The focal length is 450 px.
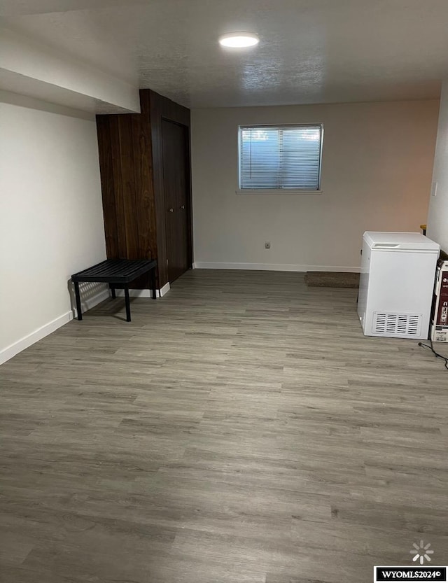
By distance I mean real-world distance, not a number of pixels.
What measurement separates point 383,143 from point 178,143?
2629 millimetres

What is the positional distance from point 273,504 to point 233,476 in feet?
0.81

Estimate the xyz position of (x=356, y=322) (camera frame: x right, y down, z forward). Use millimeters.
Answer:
(1252, 297, 4230)

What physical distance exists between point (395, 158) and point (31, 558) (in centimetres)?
568

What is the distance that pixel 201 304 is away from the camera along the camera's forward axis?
489 cm

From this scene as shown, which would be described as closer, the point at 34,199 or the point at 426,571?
the point at 426,571

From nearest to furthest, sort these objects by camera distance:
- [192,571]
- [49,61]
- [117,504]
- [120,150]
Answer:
[192,571] → [117,504] → [49,61] → [120,150]

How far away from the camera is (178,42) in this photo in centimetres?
288

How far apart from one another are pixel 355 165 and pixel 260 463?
468 centimetres

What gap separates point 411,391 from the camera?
2.94 meters

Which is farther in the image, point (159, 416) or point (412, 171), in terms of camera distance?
point (412, 171)

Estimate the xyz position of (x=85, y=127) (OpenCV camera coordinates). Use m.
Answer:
(-1.40, -1.65, 4.53)

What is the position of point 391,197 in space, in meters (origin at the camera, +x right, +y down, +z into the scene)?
(2.19, -1.24, 5.86)

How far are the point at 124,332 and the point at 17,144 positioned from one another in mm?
1763

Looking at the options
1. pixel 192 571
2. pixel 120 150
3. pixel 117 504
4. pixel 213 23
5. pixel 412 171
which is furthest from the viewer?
pixel 412 171

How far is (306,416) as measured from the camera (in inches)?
104

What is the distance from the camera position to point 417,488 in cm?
204

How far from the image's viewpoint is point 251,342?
378 cm

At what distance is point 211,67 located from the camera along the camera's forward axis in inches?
141

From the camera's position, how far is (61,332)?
13.3 feet

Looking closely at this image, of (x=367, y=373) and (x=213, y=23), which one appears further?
(x=367, y=373)

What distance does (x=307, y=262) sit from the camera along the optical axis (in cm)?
632

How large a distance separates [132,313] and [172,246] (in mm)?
1421
